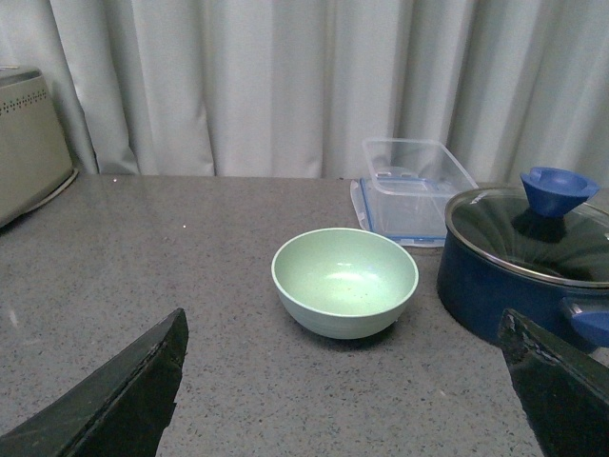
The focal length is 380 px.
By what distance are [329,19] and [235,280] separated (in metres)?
0.426

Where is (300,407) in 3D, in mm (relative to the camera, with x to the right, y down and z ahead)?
(-4, 136, 296)

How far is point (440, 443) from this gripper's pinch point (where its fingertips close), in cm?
23.3

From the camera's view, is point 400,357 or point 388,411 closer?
point 388,411

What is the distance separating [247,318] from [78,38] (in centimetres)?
50.0

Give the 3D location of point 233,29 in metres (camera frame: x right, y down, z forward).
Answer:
(-0.109, -0.309, 0.571)

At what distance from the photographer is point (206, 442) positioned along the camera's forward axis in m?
0.271

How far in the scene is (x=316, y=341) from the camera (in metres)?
0.356

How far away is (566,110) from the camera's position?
630mm

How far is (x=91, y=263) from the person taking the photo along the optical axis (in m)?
0.468

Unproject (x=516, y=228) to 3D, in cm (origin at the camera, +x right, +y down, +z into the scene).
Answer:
(20.8, -0.4, 37.1)

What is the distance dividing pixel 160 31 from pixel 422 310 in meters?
0.533

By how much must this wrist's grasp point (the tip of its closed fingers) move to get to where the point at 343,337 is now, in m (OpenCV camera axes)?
(0.026, 0.068, 0.227)

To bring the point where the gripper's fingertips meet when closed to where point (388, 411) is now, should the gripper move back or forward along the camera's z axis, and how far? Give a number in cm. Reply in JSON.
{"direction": "forward", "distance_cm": 19.3}

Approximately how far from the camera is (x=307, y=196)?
24.87 inches

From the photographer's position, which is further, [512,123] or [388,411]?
[512,123]

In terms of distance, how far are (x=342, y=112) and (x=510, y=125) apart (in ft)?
0.966

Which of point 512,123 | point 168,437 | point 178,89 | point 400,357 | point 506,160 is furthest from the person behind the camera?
point 506,160

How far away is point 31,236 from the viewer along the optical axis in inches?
20.52

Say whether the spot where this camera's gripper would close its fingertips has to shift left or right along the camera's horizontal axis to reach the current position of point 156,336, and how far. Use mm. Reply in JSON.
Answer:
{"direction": "left", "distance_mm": 42}

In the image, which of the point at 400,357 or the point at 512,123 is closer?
the point at 400,357

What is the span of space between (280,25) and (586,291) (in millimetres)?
515

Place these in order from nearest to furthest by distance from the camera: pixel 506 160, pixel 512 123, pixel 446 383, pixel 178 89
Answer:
pixel 446 383 → pixel 178 89 → pixel 512 123 → pixel 506 160

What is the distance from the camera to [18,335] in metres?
0.362

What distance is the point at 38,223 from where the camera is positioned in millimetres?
556

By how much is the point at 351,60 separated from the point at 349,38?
0.105ft

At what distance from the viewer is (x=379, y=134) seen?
66.5cm
